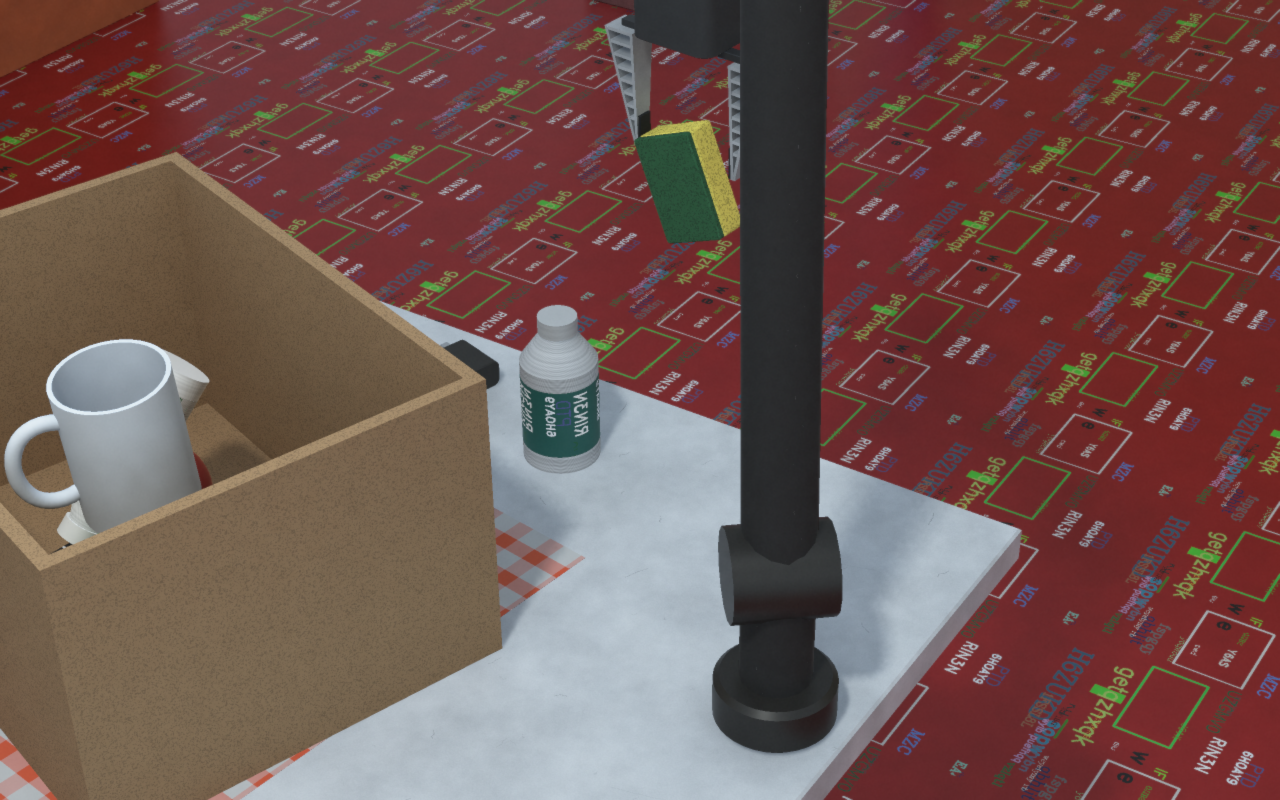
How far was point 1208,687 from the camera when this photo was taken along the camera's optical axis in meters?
2.309

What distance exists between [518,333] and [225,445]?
131.5 centimetres

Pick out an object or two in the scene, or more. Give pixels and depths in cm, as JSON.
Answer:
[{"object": "bottle", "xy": [559, 395], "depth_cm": 155.9}]

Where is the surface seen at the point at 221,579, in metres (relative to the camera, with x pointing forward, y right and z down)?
(1.242, -0.248, 0.106)

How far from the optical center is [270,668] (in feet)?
4.264

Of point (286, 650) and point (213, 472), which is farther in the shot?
point (213, 472)

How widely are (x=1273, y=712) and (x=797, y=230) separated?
132.3 cm

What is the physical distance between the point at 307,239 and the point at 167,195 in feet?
5.237

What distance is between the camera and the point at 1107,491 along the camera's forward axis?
2.610 metres

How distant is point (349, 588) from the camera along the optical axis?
131.3cm

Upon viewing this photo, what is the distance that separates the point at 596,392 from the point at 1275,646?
112.0 cm

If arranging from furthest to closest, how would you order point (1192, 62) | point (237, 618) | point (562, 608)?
point (1192, 62), point (562, 608), point (237, 618)

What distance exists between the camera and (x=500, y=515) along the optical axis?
155.6cm

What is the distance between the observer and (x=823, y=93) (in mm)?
1151

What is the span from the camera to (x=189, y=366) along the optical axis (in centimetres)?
145.6

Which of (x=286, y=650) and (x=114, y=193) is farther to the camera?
(x=114, y=193)

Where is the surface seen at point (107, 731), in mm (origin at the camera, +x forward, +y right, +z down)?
(1237, -314, 195)

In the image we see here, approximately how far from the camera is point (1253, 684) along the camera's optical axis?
7.586 feet
